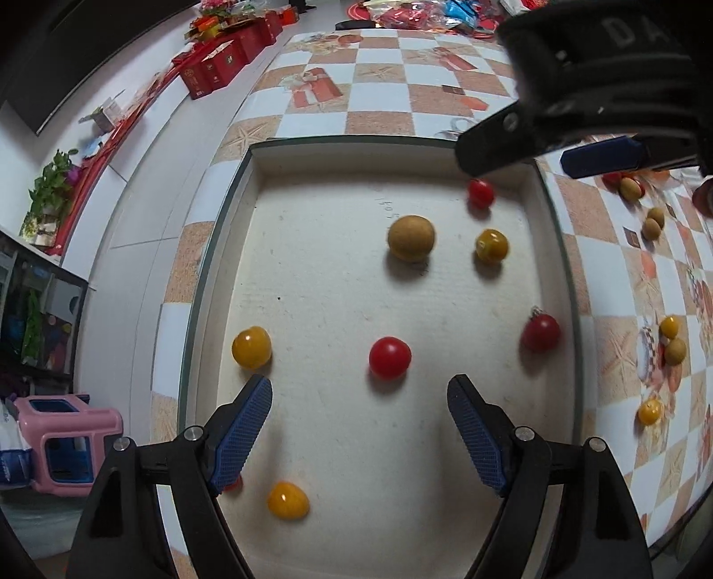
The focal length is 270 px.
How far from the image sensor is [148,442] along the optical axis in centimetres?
66.6

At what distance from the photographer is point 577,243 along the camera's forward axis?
0.528 ft

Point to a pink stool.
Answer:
(67,440)

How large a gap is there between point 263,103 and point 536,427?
373 mm

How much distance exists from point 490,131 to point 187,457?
0.138 meters

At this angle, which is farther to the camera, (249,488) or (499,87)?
(499,87)

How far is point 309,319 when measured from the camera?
154 millimetres

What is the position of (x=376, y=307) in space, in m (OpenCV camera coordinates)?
(0.010, 0.002, 0.154)

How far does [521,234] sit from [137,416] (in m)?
1.155

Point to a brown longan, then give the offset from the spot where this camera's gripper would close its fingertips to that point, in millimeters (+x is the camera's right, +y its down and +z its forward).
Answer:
(410, 237), offset (27, -70, 9)

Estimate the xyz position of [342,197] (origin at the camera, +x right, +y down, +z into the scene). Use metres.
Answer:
(-0.011, -0.072, 0.178)

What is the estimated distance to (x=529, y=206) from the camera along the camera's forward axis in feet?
0.537

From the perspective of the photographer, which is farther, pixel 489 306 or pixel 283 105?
pixel 283 105

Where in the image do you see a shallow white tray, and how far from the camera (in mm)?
(232, 209), 155 mm

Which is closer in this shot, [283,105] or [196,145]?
[283,105]

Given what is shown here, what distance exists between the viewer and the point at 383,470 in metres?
0.128

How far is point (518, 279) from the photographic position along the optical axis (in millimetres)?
154

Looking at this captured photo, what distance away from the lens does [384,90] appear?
22.6cm

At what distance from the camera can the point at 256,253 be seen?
0.171 m

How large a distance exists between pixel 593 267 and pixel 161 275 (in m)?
1.153
